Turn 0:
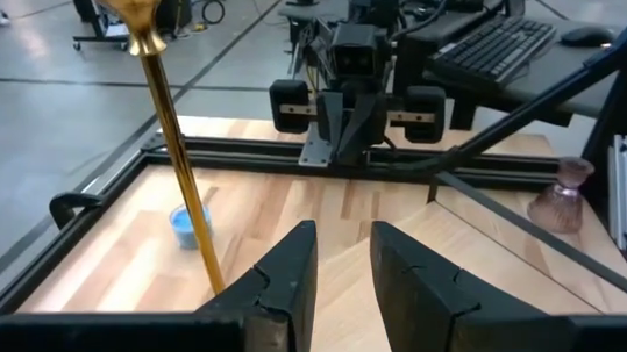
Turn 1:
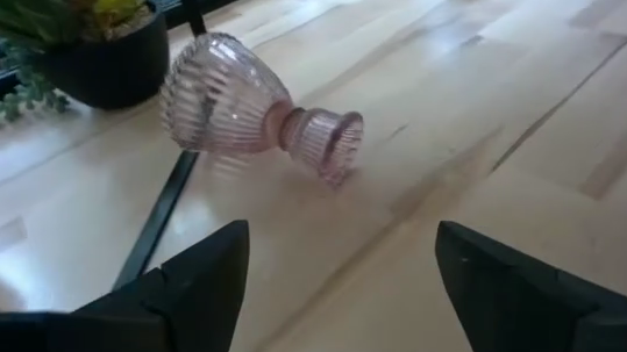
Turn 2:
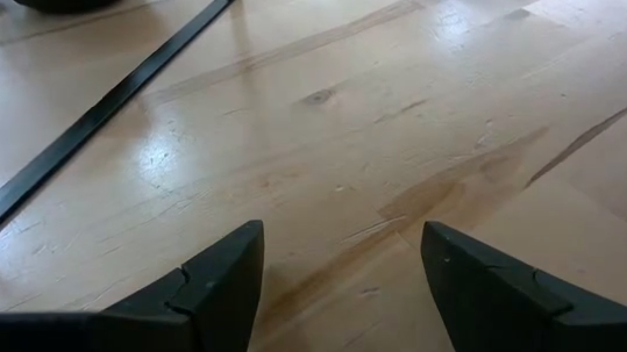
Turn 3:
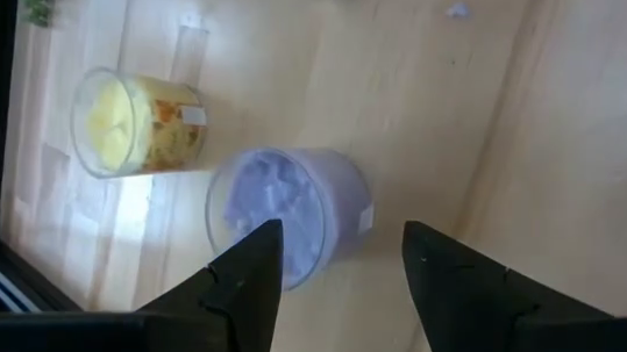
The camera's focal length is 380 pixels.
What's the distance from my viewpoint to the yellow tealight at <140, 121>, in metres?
approx. 0.16 meters
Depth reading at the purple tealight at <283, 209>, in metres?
approx. 0.13 meters
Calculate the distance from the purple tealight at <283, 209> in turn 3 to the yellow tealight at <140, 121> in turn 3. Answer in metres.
approx. 0.08 meters
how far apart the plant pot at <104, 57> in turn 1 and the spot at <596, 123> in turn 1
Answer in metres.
approx. 0.30 meters
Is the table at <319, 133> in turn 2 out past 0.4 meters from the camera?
no
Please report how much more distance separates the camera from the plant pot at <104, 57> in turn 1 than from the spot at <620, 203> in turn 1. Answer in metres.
approx. 0.09 meters
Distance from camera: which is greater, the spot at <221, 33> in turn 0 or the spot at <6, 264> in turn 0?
the spot at <221, 33> in turn 0
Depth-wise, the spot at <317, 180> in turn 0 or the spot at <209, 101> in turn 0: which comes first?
the spot at <317, 180> in turn 0
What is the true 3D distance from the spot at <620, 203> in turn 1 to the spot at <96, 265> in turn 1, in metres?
approx. 0.24 meters
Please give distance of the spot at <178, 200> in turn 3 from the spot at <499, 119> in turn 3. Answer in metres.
approx. 0.17 meters
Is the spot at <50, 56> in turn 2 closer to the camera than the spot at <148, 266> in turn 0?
yes
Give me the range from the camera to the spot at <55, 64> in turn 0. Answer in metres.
approx. 3.40 meters
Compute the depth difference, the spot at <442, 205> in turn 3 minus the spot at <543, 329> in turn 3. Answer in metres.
approx. 0.09 meters
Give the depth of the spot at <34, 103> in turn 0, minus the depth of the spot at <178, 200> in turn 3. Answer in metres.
2.57 meters
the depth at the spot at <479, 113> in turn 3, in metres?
approx. 0.13 meters
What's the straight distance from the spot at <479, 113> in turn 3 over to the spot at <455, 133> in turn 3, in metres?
approx. 0.01 meters
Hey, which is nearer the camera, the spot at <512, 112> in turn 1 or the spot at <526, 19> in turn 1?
the spot at <512, 112> in turn 1
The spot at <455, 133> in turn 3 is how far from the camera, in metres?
approx. 0.14 meters
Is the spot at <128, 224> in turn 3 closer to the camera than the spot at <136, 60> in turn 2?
no
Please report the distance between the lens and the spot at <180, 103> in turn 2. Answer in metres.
approx. 0.16 meters
